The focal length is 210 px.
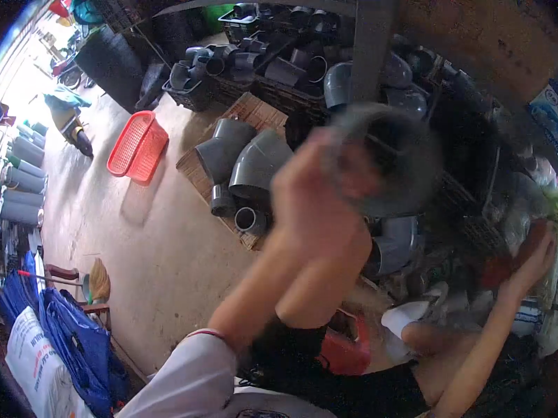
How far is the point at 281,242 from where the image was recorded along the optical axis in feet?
0.707

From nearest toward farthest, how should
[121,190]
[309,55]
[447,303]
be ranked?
[447,303] → [309,55] → [121,190]

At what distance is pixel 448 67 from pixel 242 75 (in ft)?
3.063

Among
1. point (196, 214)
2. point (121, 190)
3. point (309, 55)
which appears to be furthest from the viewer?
point (121, 190)

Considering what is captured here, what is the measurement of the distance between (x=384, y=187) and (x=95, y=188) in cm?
215.9

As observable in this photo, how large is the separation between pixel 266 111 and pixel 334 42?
1.434 ft

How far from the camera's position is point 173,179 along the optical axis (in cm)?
120.4

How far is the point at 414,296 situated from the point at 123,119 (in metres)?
2.552

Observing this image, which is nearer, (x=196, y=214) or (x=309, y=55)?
(x=309, y=55)

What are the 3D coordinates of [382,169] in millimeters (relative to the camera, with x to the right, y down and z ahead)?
(317, -123, 600)

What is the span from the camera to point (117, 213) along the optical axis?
1238 millimetres

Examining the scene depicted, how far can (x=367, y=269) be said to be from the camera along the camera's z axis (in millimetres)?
653

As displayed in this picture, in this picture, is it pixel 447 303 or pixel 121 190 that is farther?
pixel 121 190

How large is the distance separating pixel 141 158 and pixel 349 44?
1252mm

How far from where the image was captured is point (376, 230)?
620 millimetres

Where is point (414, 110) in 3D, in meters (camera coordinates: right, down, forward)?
(0.450, -0.336, 0.559)

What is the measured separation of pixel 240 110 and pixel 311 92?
290mm

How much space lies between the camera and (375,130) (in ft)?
1.960

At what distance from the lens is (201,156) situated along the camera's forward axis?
66.2 cm

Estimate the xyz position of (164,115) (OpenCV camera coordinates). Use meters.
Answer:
(-0.891, -0.719, 1.370)

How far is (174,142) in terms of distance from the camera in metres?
1.283

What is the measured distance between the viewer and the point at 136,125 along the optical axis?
1.118 m
